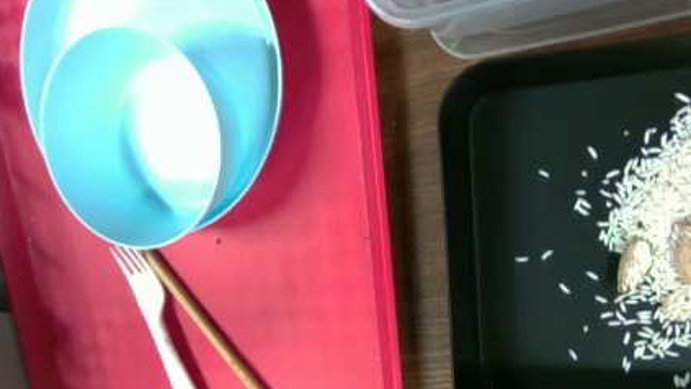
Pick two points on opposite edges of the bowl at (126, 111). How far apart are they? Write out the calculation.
Actual size ≈ 12.1 cm
Edges: (90, 33), (172, 240)
Apparent size = √((172 − 90)² + (240 − 33)²) = 223 px
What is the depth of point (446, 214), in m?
0.284
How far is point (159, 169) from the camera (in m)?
0.339
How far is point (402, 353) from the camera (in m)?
0.319
